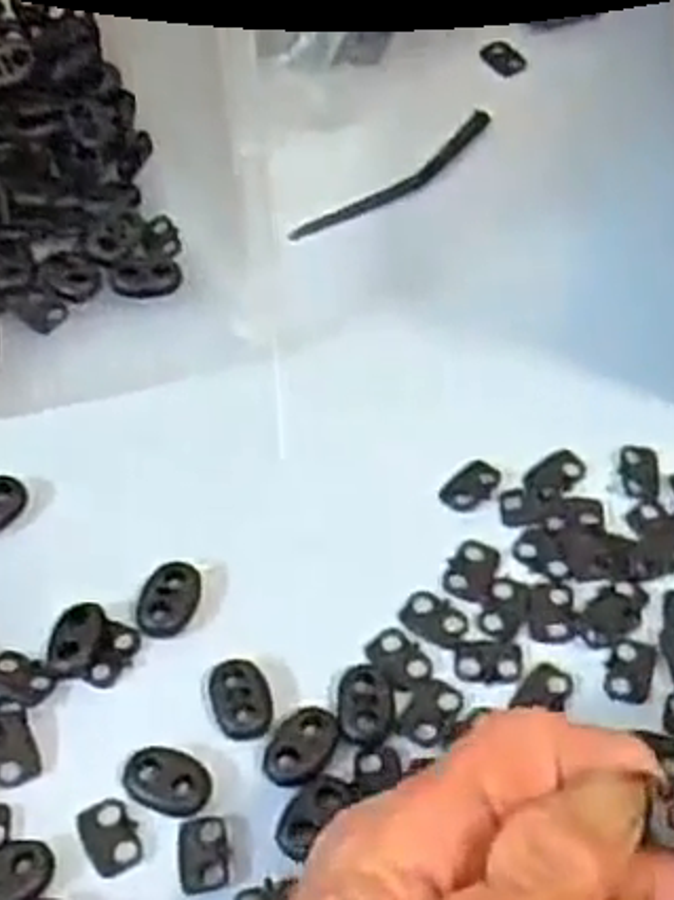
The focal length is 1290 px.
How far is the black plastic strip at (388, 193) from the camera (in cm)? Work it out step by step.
Opposite edges: (300, 240), (491, 117)
True size ≈ 7.8 cm
Size in the image = sqrt((491 - 300)^2 + (240 - 117)^2) = 227 px
Distance = focal length * true size / size in the image = 1290 * 7.8 / 227 = 44.3 cm
